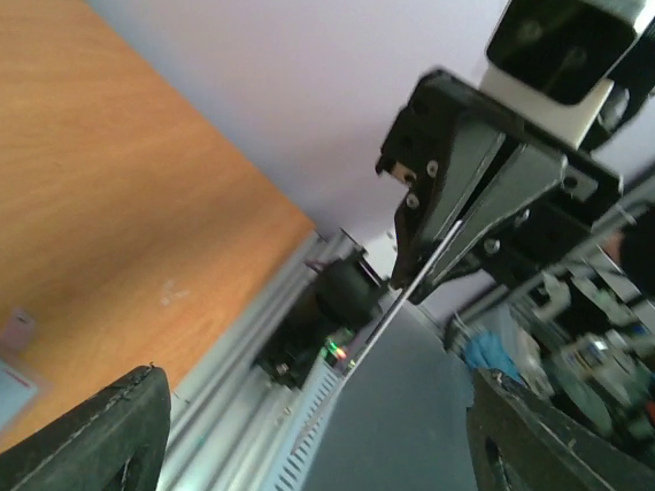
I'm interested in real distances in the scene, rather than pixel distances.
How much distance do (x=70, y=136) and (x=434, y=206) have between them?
0.559 meters

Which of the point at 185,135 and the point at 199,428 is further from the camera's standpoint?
the point at 185,135

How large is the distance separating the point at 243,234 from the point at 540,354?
0.839m

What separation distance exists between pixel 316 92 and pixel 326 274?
394 millimetres

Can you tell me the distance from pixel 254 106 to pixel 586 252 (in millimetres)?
631

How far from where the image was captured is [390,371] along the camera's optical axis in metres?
0.709

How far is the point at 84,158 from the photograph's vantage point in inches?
21.98

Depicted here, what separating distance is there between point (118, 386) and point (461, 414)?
2.559 feet

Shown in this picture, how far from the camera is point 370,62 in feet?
2.447

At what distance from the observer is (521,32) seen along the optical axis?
159mm

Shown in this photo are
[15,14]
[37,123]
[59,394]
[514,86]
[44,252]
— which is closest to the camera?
[514,86]

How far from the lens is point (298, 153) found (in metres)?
0.845

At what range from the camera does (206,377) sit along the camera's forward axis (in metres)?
0.486

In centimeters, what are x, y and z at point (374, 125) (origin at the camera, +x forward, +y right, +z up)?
(78.8, 8.2, 21.1)

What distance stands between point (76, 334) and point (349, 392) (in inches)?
13.93

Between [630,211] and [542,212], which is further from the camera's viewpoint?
[630,211]

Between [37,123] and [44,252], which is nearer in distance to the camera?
[44,252]

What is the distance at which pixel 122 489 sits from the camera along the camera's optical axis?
81 mm

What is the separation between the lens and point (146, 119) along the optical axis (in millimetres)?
699

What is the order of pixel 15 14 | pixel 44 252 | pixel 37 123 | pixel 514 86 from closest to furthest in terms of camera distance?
pixel 514 86 → pixel 44 252 → pixel 37 123 → pixel 15 14

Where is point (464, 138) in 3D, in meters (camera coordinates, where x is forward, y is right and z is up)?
(0.183, 0.056, 0.044)

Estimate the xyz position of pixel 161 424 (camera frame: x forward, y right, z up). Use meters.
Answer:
(0.090, -0.033, -0.036)

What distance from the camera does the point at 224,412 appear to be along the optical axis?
1.556 ft
